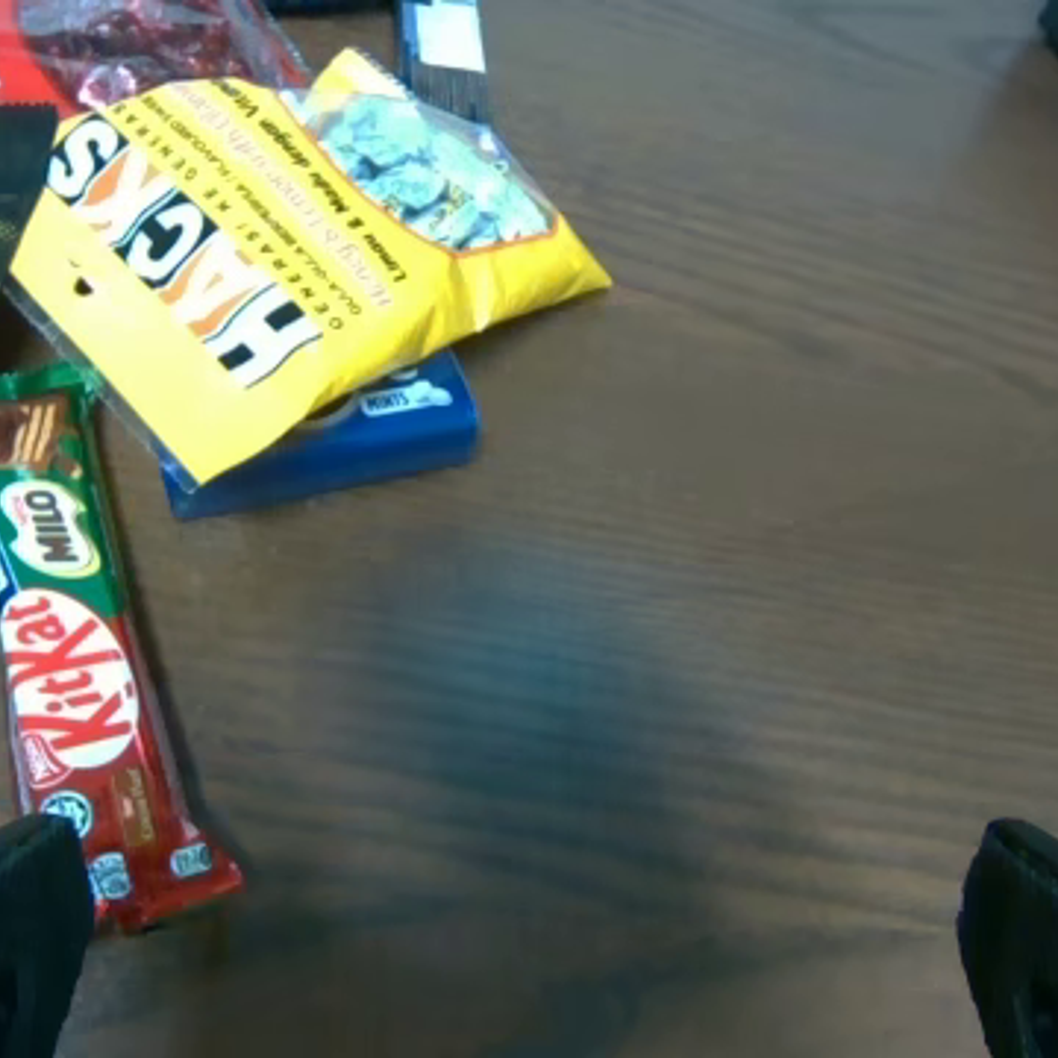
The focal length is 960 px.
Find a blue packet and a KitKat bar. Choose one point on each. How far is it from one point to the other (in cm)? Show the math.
Blue packet: pixel (398, 430), depth: about 23.7 cm
KitKat bar: pixel (95, 777), depth: about 17.6 cm
Gap in the image plane: about 8.6 cm
Depth gap = 23.7 - 17.6 = 6.1 cm
Total distance = sqrt(gap in the image plane^2 + depth gap^2) = sqrt(8.6^2 + 6.1^2) = 10.5 cm
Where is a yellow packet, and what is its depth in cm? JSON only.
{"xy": [280, 239], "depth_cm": 21.8}
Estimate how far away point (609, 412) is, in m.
0.283
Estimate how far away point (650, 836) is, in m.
0.212
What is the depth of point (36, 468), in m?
0.210
